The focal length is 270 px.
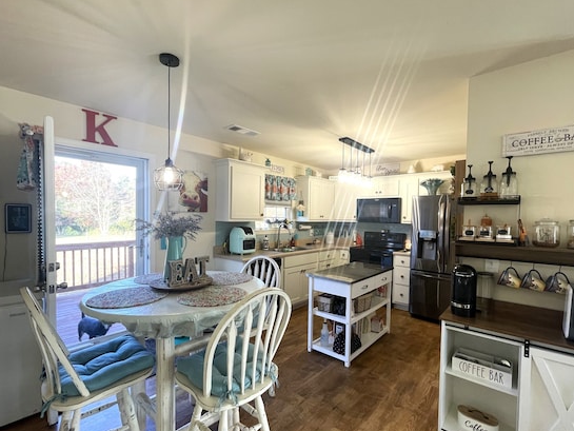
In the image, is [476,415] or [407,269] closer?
[476,415]

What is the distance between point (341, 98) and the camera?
7.81 ft

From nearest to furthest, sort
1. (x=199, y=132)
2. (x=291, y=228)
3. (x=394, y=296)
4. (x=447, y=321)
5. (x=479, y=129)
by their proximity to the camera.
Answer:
(x=447, y=321)
(x=479, y=129)
(x=199, y=132)
(x=394, y=296)
(x=291, y=228)

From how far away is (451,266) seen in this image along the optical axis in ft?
11.3

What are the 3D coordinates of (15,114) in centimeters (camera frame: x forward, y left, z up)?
(236, 227, 84)

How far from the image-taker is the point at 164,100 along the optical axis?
2.57 meters

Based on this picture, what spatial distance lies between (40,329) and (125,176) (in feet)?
7.49

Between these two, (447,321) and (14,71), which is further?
(14,71)

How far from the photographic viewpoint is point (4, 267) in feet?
7.42

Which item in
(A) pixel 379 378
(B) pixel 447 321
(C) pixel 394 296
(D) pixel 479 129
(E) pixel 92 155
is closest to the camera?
(B) pixel 447 321

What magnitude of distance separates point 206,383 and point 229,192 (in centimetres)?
275

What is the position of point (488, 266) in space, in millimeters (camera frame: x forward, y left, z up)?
(1868, -1448, -366)

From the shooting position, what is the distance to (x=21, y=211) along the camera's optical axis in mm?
2351

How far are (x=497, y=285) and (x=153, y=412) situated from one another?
2399 millimetres

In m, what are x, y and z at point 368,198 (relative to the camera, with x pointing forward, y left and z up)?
(4.91, -1.50, 0.30)

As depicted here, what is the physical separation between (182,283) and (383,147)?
10.7ft

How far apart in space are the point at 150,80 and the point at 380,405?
310cm

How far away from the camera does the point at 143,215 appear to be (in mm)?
3184

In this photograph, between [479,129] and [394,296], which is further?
[394,296]

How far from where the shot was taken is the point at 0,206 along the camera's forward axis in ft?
7.43

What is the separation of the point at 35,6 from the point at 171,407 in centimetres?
220

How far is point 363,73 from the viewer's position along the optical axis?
198 centimetres

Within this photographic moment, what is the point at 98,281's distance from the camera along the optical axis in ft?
11.3
